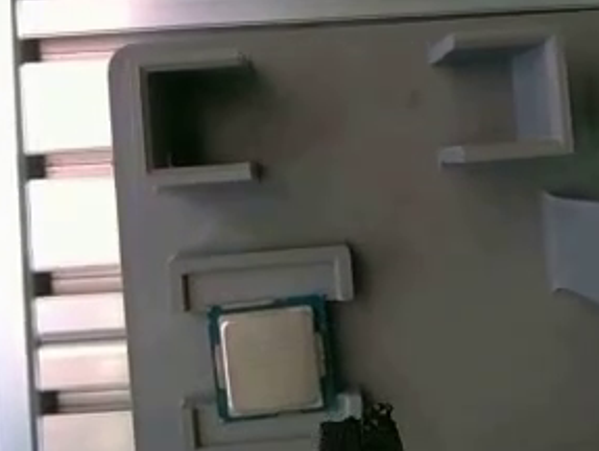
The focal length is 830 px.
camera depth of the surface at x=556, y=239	27.4 centimetres
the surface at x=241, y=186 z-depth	27.6 centimetres
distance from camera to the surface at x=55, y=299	28.6 centimetres
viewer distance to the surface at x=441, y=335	28.1 centimetres
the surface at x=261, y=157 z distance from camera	27.5 centimetres
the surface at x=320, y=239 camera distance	27.8 centimetres
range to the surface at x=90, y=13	27.8 centimetres
